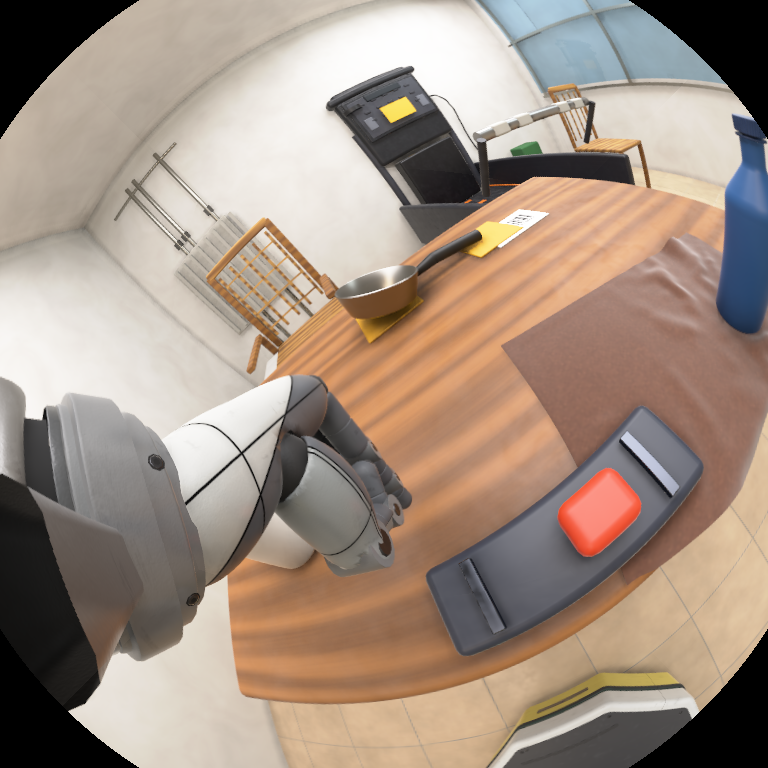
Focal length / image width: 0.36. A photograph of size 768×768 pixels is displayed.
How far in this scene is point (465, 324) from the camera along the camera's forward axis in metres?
0.31

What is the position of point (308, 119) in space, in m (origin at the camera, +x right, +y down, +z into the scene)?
(-0.623, -2.181, 1.450)

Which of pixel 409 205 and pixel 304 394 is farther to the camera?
pixel 409 205

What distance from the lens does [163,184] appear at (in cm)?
133.7

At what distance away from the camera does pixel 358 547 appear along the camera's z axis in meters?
0.09

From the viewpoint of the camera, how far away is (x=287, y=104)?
1.31 metres

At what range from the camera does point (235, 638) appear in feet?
0.66

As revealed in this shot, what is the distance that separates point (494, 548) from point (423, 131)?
2.80 meters

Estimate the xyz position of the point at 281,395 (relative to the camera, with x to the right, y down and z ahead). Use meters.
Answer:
(-0.038, 0.004, 0.097)

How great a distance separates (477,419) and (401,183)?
2546mm

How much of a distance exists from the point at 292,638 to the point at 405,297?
44.2cm

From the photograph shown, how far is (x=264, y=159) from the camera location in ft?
5.12

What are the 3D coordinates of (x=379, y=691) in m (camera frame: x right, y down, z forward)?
(-0.003, 0.234, 0.113)

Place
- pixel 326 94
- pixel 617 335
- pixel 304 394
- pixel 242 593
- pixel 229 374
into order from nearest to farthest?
pixel 304 394 < pixel 617 335 < pixel 242 593 < pixel 326 94 < pixel 229 374

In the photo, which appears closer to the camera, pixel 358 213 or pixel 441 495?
pixel 441 495

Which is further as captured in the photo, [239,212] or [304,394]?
[239,212]

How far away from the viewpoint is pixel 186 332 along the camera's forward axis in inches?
83.45

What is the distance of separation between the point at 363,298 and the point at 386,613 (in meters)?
0.36

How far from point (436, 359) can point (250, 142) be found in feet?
8.27

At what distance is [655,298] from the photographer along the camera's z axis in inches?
6.49

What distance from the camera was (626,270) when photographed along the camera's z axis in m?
0.20

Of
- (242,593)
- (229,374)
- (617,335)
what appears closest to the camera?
(617,335)
